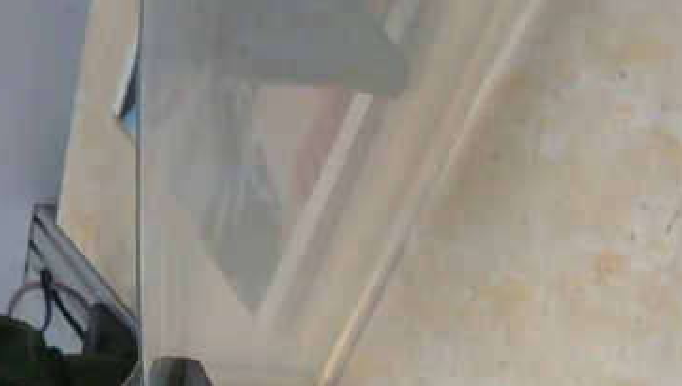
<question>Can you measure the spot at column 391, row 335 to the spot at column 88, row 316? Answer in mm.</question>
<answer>367</answer>
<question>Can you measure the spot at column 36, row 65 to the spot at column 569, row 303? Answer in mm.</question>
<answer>629</answer>
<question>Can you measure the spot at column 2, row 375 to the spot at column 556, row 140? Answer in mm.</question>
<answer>379</answer>
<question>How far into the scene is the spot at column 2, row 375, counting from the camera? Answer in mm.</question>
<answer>515</answer>
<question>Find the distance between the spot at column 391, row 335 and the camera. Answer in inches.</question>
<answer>16.5</answer>
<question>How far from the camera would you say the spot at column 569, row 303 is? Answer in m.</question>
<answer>0.342</answer>
